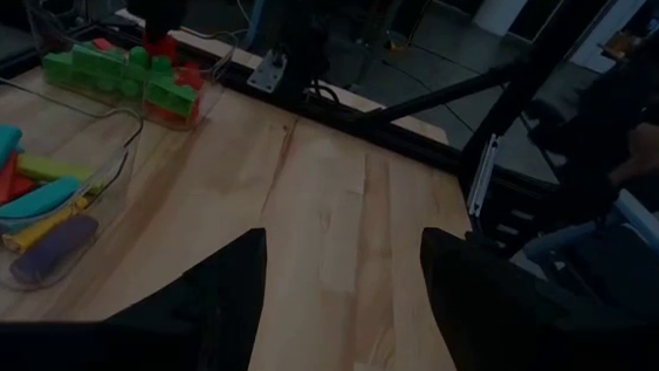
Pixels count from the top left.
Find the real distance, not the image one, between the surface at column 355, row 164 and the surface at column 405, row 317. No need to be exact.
11 in.
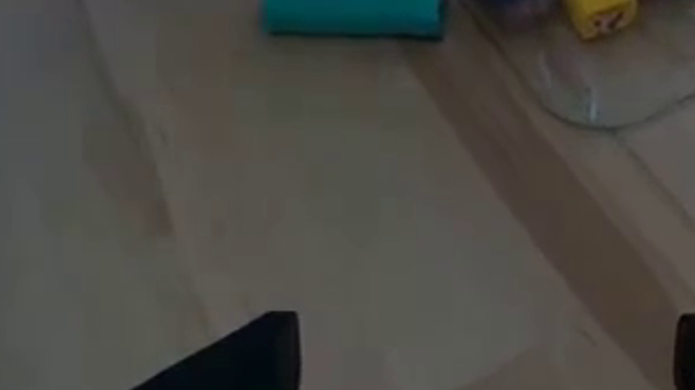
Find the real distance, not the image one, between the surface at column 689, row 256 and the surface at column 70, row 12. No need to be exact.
11 in.
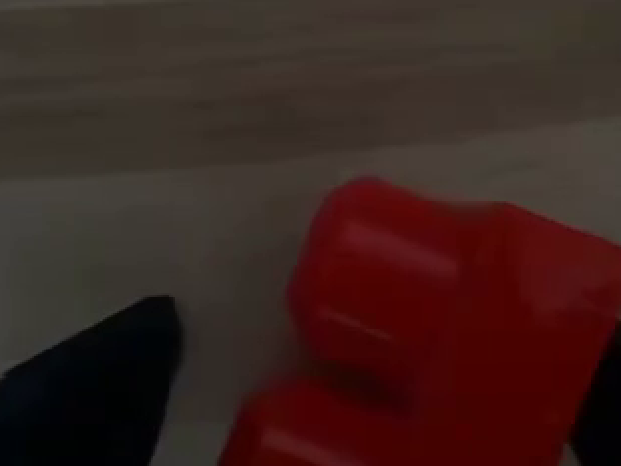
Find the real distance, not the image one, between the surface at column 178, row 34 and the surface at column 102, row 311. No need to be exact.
2 in.
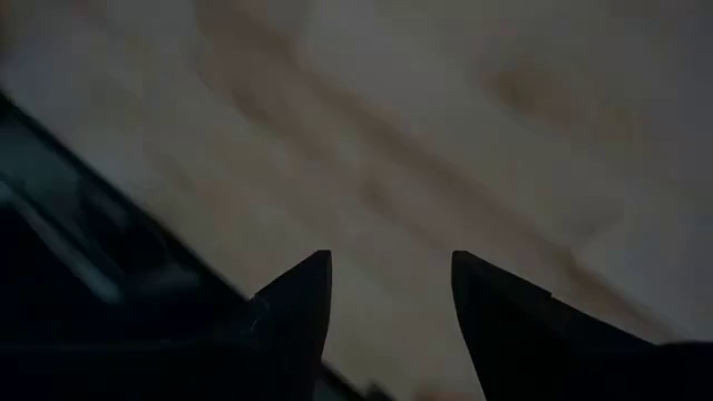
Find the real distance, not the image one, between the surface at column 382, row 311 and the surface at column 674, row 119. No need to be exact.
7 in.
